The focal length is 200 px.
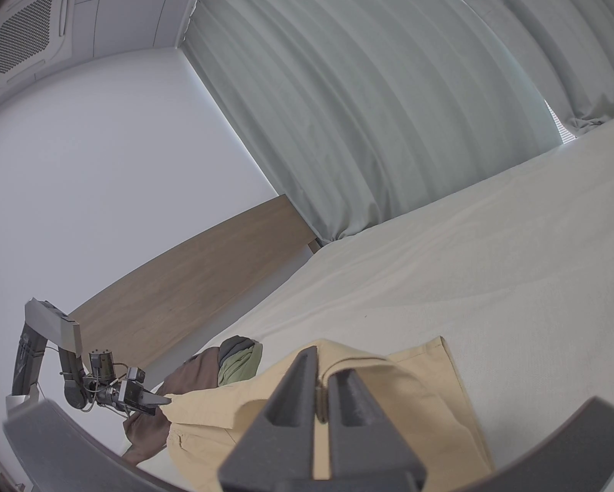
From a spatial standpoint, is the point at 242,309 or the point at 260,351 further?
the point at 242,309

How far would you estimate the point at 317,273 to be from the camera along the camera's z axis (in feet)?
2.835

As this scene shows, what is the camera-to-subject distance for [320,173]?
1.139 meters

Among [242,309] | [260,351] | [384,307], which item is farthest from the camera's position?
[242,309]

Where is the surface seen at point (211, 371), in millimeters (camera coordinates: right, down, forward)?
(-247, 318, 430)

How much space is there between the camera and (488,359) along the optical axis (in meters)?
0.136

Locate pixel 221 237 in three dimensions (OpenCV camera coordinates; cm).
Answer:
(-47.8, -4.8, 106.8)

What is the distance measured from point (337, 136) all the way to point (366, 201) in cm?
37.6

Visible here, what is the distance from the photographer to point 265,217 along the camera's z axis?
125.3 cm

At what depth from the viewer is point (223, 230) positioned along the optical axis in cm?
108.6

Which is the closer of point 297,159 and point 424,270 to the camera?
point 424,270

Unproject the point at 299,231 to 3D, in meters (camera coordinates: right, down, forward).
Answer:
(-0.049, -0.097, 1.341)

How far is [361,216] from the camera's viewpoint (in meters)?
1.104

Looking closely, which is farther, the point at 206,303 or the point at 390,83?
the point at 206,303

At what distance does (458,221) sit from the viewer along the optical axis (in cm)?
45.3

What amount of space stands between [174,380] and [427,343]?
1.979 ft

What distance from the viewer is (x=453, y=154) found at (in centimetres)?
66.1

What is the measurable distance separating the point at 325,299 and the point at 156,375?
859mm

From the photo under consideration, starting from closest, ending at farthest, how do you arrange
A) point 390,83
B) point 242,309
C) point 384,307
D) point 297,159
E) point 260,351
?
point 384,307 < point 260,351 < point 390,83 < point 242,309 < point 297,159

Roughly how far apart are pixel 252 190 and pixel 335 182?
1.936 ft

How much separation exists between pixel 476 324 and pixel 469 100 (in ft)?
2.762

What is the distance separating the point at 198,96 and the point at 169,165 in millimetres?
721

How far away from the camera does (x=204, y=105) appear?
4.172ft
